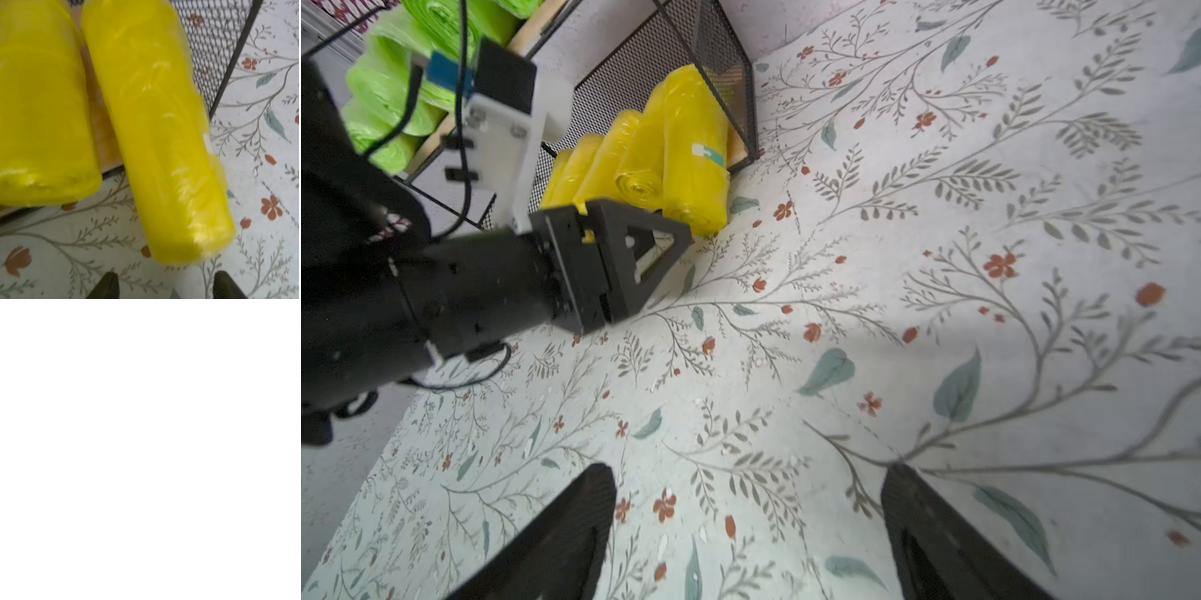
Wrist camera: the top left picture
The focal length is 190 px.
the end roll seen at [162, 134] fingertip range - 0.066 m
